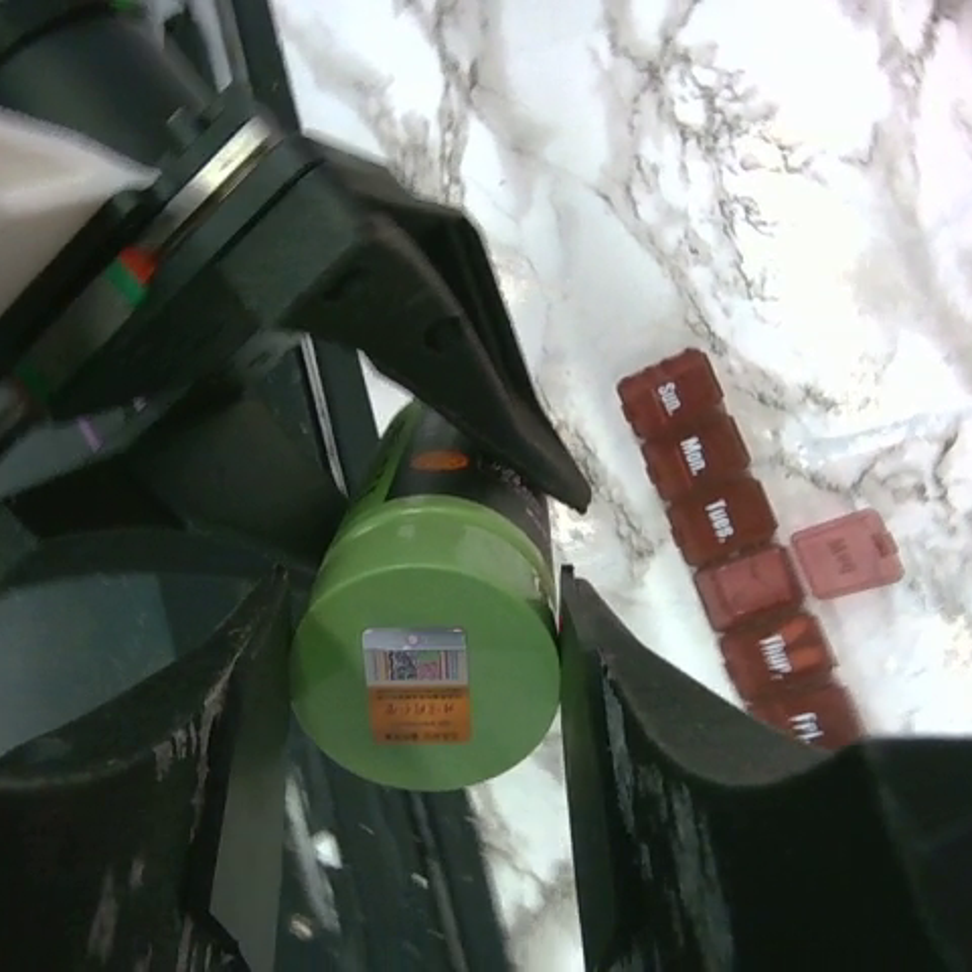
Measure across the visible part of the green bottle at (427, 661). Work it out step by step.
Actual size ≈ 7.1 cm
Edges: (371, 779), (517, 476)
Size in the image = √((517 − 371)² + (779 − 476)²) = 336 px
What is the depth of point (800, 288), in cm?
33.6
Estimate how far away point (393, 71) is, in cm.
41.9
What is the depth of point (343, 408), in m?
0.42
